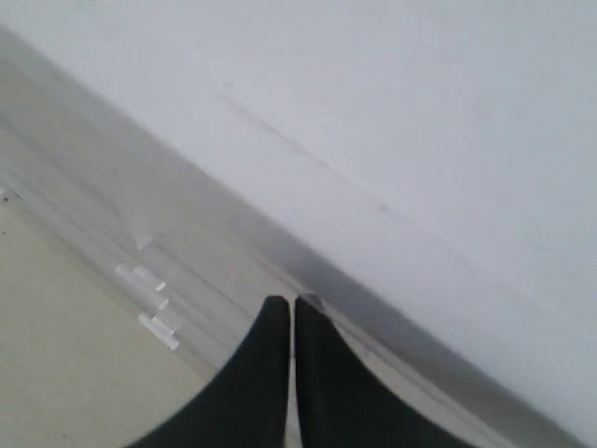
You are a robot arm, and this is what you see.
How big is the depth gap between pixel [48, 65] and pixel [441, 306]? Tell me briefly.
Seen from the camera, pixel [48, 65] lies further off than pixel [441, 306] by about 2.3 cm.
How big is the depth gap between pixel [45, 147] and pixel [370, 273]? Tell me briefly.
Seen from the camera, pixel [45, 147] lies further off than pixel [370, 273] by about 9.5 cm.
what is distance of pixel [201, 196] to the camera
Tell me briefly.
Looking through the camera, pixel [201, 196] is about 11.2 cm away.
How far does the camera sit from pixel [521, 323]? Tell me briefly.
The camera is separated from pixel [521, 323] by 9.3 cm.
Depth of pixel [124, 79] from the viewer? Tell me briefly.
Pixel [124, 79] lies at roughly 11.4 cm from the camera.
